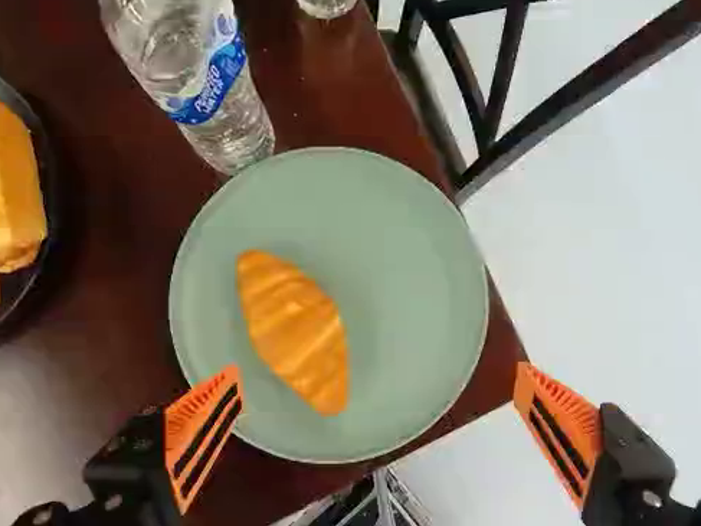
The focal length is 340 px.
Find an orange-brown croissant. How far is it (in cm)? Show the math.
Location: (292, 330)
Opposite edges: (237, 271), (347, 381)
Span in the image = √((347 − 237)² + (381 − 271)²) = 156 px
Real span ≈ 12.0 cm
Distance from the camera = focal length × real span ÷ span in the image = 340 × 12.0 ÷ 156 = 26.2 cm
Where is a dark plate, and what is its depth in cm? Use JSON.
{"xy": [45, 166], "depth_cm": 27.8}
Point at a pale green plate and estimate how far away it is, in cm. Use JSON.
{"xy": [409, 247], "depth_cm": 29.4}
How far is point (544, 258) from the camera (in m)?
1.065
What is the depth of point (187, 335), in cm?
27.1
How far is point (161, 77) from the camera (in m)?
0.171
